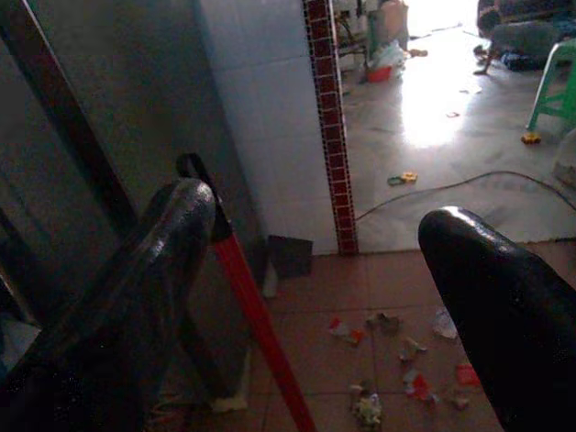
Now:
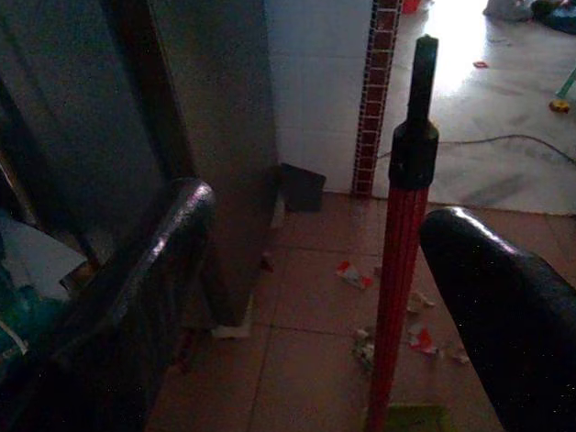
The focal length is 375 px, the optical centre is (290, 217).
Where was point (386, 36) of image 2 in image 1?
[333, 112]
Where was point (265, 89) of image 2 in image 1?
[235, 174]
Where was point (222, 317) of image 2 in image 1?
[215, 389]
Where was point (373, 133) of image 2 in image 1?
[345, 195]
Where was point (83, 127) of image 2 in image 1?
[64, 234]
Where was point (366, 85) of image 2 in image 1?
[327, 155]
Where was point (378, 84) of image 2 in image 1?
[337, 153]
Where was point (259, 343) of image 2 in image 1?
[257, 412]
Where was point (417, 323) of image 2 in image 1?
[412, 370]
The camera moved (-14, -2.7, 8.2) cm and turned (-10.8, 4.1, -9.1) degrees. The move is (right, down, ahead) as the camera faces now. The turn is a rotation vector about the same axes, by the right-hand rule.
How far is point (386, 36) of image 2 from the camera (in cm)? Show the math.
Match in image 1: (333, 112)
Lens distortion: small
Without the rotation = (333, 112) rotated by (10.8, -4.1, 9.1) degrees = (331, 39)
Disparity in x = 331 - 386 = -55 px
Pixels from centre = 331 - 290 = 41 px
Depth = (focal length × move right - pixels from centre × move ahead) / disparity = (375 × (-14) - 41 × 8.2) / (-55) = (-5250 - 336.2) / (-55) = -5586.2 / (-55) = 101.6 cm
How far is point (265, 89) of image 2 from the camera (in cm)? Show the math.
Match in image 1: (235, 174)
Lens distortion: small
Without the rotation = (235, 174) rotated by (10.8, -4.1, 9.1) degrees = (218, 88)
Disparity in x = 218 - 265 = -47 px
Pixels from centre = 218 - 290 = -72 px
Depth = (focal length × move right - pixels from centre × move ahead) / disparity = (375 × (-14) - (-72) × 8.2) / (-47) = (-5250 - (-590.4)) / (-47) = -4659.6 / (-47) = 99.1 cm
